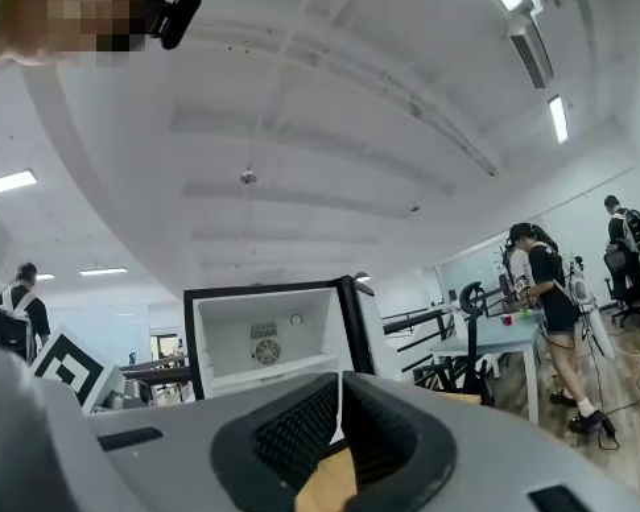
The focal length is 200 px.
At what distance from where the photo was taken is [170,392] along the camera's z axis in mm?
2399

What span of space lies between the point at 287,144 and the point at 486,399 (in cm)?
319.6

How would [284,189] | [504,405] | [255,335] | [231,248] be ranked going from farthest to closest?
[231,248], [284,189], [504,405], [255,335]

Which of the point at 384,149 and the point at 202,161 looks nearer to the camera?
the point at 202,161

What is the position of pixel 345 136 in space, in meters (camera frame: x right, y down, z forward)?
(0.319, -1.676, 2.572)

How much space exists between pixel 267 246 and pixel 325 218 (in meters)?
1.44

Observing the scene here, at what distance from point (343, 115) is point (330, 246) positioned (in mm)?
3211

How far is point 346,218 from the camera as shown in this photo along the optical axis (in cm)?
429.5

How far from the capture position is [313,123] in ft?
7.61

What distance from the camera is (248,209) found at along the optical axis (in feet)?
11.09

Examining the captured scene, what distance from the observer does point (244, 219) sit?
3.58 meters

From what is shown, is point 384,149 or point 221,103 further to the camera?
point 384,149

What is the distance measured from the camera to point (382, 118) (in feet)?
7.69

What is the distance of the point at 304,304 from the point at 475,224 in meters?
4.75

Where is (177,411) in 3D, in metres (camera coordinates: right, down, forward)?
(-0.055, 0.055, 0.053)

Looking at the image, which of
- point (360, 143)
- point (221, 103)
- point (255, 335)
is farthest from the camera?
point (360, 143)

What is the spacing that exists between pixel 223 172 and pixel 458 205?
4.82m

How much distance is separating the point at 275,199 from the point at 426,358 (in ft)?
10.39

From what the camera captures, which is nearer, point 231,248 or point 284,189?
point 284,189

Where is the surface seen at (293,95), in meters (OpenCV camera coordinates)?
(-0.332, -1.808, 1.949)

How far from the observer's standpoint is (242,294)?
17.98 inches

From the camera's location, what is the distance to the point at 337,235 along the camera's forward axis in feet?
15.69

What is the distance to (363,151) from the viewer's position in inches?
112.00
